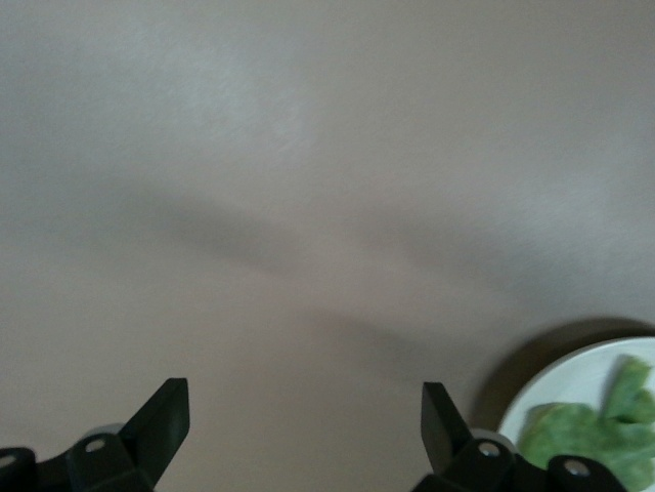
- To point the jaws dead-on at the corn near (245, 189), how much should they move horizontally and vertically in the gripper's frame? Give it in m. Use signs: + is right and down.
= Not in the image.
- What's the left/right, up/down, in/out move that gets the jaws onto the lettuce near (590, 436)? Give it in m. Positive means right and down and forward.
= 0.204, 0.087, 0.122
